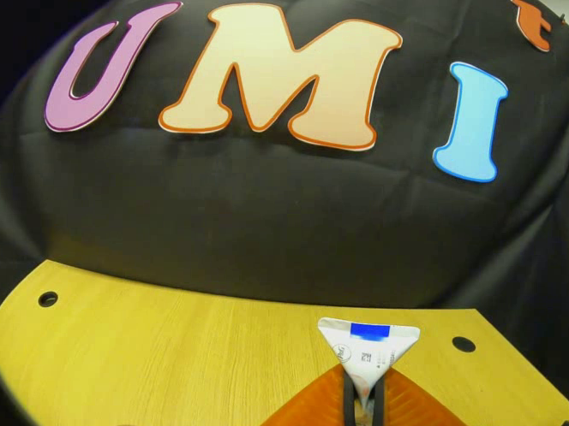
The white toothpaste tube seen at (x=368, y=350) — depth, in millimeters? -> 112 millimeters
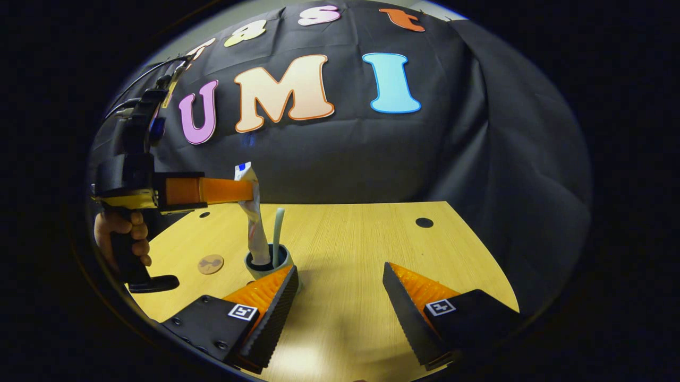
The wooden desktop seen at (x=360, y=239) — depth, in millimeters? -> 410 millimeters
